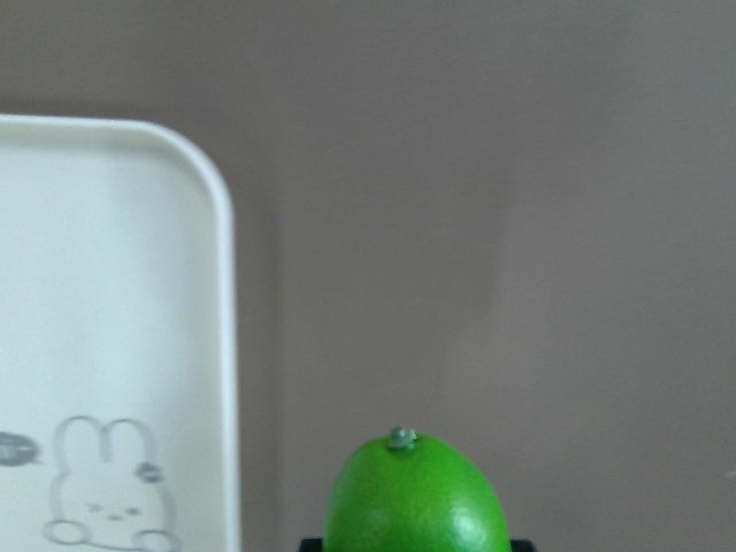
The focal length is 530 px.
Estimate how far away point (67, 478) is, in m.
0.23
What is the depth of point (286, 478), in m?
0.23
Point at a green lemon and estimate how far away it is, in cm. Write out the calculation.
Location: (407, 493)
Opposite edges: (332, 489), (492, 489)
Apparent span = 492 - 332 = 160 px
True span ≈ 4.3 cm
Depth = focal length * true span / apparent span = 530 * 4.3 / 160 = 14.2 cm
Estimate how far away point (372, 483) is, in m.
0.14
